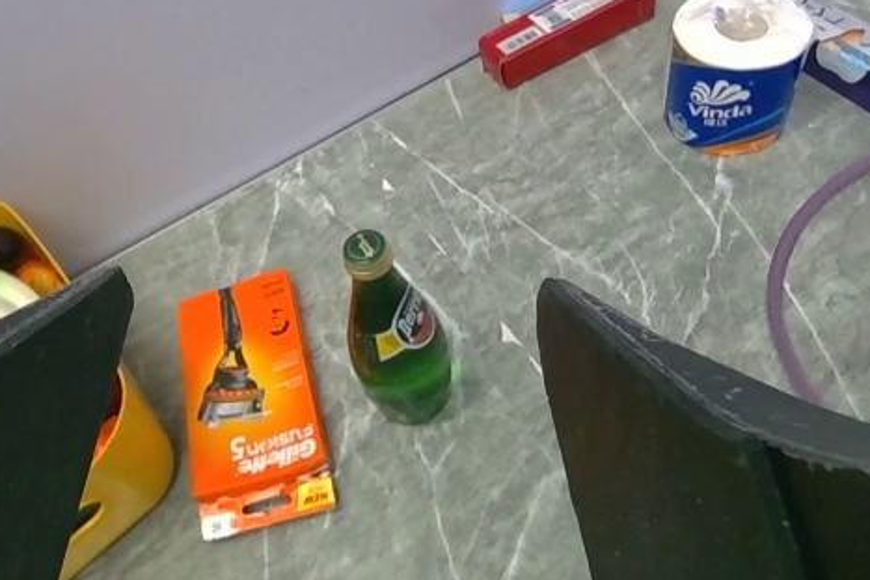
**Would panning the wrist camera slightly left bring the Vinda paper roll nearer the image centre?**
no

**Suppose the picture is shown in a mirror. Does the Vinda paper roll then appear on the left?**
yes

**Where, right or left, would the orange razor box at pixel [259, 455] be in a left-right mirrored copy of the picture?**
right

